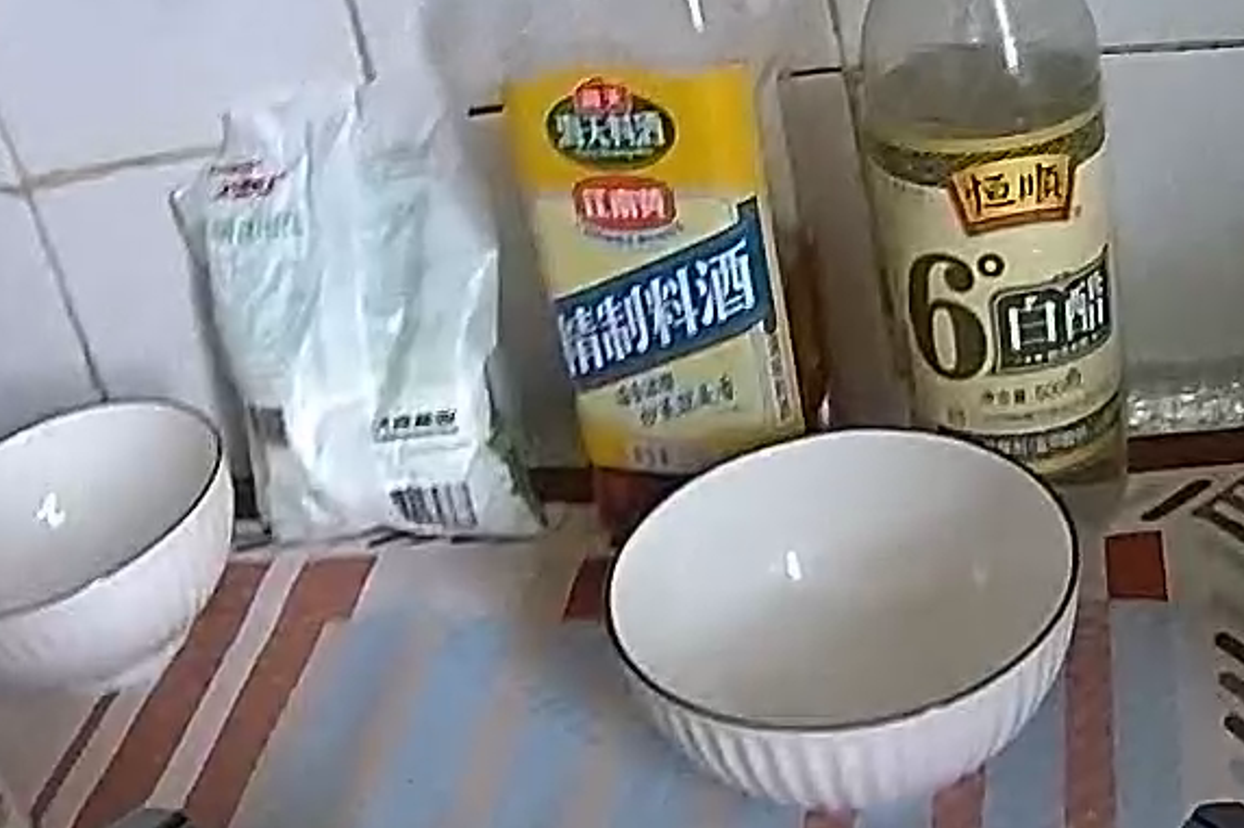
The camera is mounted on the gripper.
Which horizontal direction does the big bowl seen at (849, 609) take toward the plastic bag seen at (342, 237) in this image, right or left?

Left.

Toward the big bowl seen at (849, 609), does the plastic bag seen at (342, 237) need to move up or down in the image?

Down.

